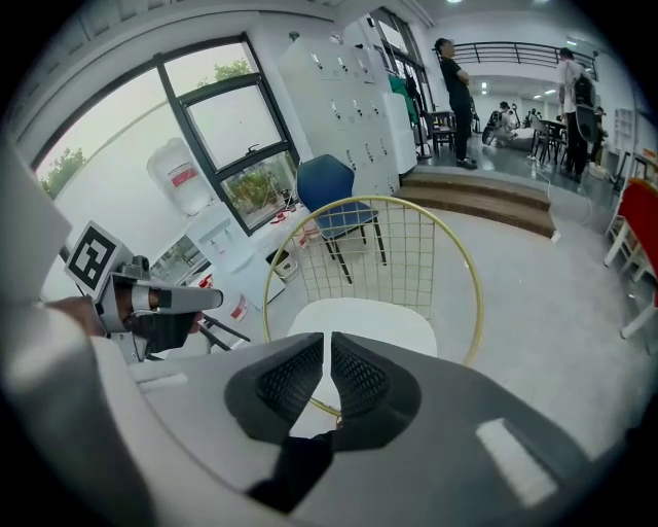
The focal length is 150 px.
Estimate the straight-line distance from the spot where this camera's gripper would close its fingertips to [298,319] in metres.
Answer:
0.401

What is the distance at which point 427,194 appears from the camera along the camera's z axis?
60.73 inches

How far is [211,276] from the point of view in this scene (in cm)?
93.4

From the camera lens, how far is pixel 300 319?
469mm

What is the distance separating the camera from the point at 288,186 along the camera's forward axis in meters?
1.749

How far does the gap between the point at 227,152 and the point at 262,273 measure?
3.927 ft

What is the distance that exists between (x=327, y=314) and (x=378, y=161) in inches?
64.53

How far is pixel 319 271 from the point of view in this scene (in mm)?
1331

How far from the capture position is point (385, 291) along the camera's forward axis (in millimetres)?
981

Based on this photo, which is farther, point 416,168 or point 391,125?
point 416,168

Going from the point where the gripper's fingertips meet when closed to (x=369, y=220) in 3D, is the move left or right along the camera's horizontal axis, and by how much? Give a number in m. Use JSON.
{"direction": "right", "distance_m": 0.257}

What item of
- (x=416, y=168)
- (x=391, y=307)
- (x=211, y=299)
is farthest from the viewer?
(x=416, y=168)

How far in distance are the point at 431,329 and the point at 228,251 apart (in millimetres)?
1109

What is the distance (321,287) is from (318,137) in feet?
4.392

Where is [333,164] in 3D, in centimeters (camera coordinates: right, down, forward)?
(3.8, -69.0, 104.2)

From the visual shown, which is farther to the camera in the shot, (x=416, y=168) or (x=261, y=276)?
(x=416, y=168)

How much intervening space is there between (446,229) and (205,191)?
46.97 inches

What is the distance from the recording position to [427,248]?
3.652 feet

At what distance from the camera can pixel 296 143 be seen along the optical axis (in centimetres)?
144.4

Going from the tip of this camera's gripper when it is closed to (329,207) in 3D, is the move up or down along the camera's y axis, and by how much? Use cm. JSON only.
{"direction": "up", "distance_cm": 18.7}

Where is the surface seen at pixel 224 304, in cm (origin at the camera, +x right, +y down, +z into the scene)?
(-69.4, 31.0, 90.2)

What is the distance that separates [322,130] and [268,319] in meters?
1.640

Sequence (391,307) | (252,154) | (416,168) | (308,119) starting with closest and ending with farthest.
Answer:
(391,307), (308,119), (252,154), (416,168)

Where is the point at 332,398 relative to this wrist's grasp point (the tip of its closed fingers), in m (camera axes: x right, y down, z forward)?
(0.017, 0.279, 0.184)

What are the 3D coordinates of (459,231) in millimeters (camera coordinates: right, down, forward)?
(1138, -233, 1109)

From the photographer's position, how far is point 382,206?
168.7 centimetres

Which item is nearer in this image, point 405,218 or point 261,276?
point 261,276
